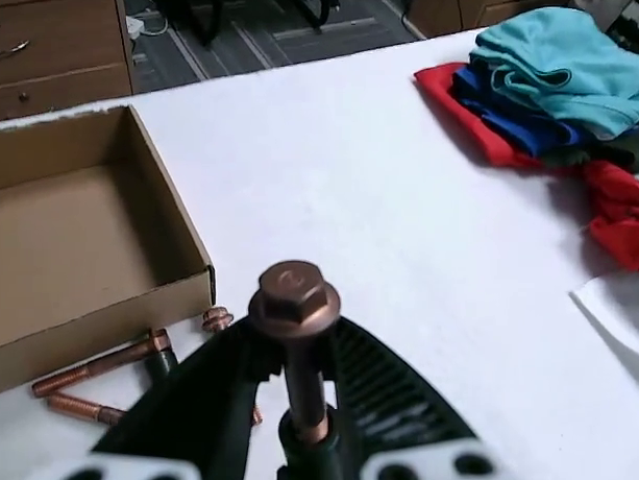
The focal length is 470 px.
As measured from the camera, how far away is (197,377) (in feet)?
0.33

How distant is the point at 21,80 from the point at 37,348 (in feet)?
3.55

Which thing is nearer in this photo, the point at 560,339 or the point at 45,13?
the point at 560,339

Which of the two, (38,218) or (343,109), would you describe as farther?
(343,109)

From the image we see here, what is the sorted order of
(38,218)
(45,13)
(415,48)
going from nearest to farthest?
1. (38,218)
2. (415,48)
3. (45,13)

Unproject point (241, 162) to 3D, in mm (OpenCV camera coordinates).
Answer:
(-65, -65, 393)

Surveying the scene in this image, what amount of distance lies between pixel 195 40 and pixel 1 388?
5.408 ft

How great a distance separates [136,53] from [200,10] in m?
0.35

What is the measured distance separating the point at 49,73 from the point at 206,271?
108.8cm

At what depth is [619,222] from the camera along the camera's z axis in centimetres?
36.9

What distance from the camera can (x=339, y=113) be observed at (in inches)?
17.73

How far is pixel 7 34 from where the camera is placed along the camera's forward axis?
3.251ft

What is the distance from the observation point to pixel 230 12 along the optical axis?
5.997 ft

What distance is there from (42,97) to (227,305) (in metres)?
1.11

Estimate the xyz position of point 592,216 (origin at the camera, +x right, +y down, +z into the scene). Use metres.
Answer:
(0.241, -0.021, 0.418)

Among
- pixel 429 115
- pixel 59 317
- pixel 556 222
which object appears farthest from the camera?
pixel 429 115

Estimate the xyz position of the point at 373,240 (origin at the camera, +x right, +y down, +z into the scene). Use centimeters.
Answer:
(4.2, 0.0, 36.8)

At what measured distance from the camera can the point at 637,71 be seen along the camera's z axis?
17.18 inches

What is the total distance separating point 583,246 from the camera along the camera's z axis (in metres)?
0.40

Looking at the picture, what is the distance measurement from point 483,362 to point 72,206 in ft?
1.01

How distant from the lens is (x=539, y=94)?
41.5 cm

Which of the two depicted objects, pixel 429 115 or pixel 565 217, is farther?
pixel 429 115

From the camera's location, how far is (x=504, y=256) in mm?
377
